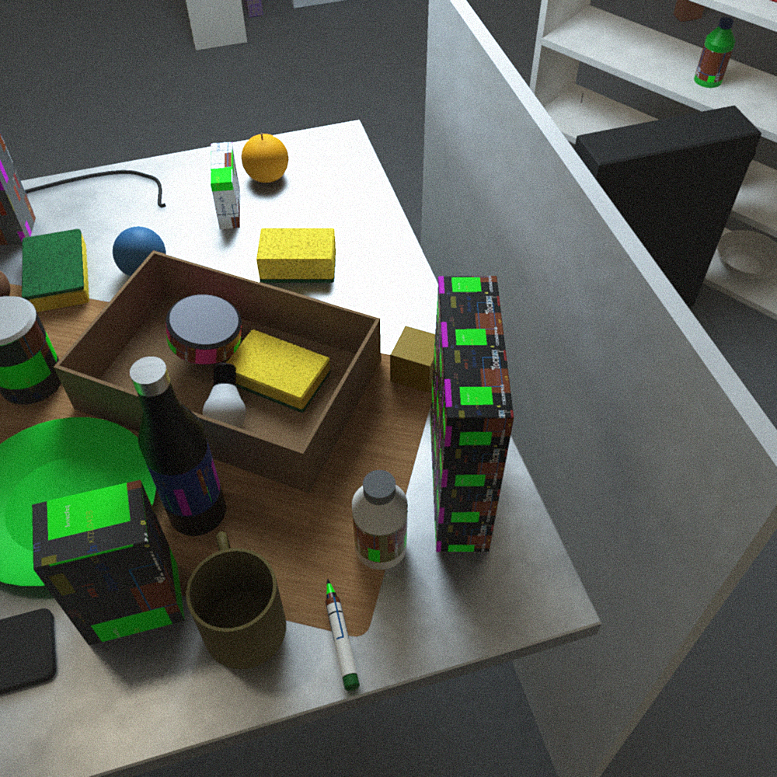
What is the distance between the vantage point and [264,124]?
2.764 m

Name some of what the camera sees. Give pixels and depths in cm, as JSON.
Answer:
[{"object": "bottle", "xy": [176, 452], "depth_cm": 76.3}, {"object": "box", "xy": [107, 562], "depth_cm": 70.0}]

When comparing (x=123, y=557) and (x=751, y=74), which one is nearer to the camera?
(x=123, y=557)

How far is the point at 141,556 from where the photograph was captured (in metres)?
0.708

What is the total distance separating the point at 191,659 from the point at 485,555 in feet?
0.988

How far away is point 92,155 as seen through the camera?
105.04 inches

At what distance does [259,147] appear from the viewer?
1186 millimetres

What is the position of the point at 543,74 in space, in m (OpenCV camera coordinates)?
(0.416, -0.841, 2.279)

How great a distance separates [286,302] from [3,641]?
46.3 centimetres

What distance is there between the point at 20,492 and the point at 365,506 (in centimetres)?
39.0

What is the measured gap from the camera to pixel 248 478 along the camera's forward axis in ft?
3.010

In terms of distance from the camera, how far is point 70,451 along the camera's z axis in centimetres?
93.3

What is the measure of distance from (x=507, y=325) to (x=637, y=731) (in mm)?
855

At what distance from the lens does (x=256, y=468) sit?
0.910 metres

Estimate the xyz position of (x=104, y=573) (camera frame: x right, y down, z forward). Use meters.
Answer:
(-0.238, 0.155, 0.712)

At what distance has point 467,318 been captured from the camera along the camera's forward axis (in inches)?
29.55

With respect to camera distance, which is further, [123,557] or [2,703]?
[2,703]

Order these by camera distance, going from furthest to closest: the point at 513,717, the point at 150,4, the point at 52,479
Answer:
the point at 150,4 → the point at 513,717 → the point at 52,479
